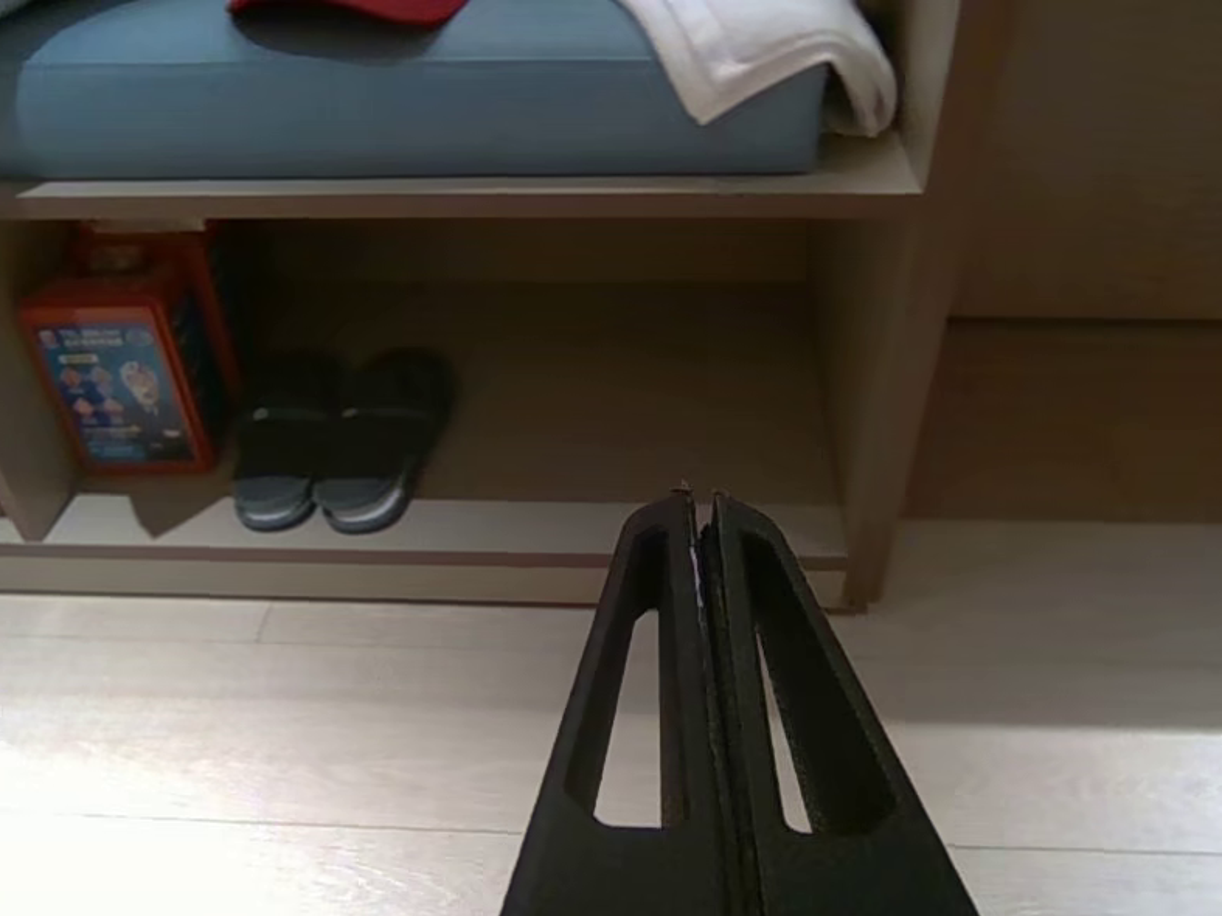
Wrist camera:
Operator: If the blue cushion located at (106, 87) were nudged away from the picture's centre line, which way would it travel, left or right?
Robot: left
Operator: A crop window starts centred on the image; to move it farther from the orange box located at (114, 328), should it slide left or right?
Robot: right
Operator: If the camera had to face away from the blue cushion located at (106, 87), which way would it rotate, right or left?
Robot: right
